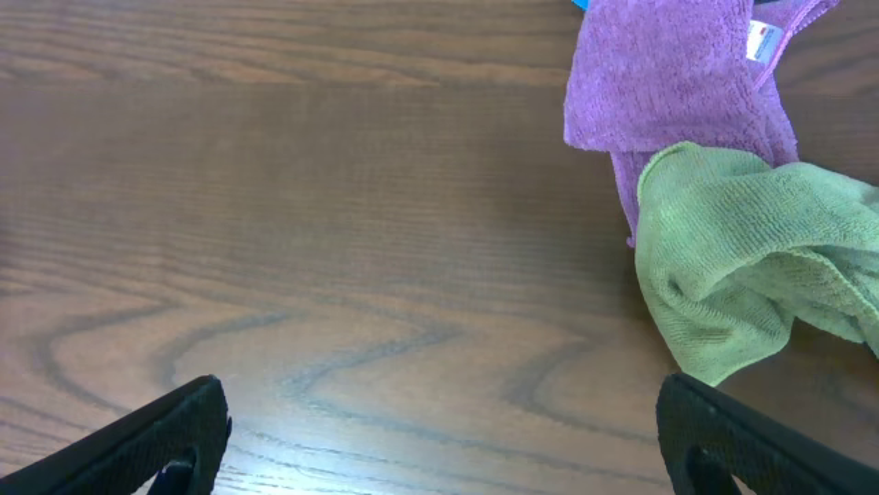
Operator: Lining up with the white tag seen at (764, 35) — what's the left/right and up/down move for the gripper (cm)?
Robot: right by 20.0 cm, then up by 7.6 cm
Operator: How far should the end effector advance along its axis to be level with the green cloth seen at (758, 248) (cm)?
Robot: 10.1 cm
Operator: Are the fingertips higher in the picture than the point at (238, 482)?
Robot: yes
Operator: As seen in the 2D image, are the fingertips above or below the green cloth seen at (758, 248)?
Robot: below
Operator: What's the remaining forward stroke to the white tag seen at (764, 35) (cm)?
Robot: 22.9 cm
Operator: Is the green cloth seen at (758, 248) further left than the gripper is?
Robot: no
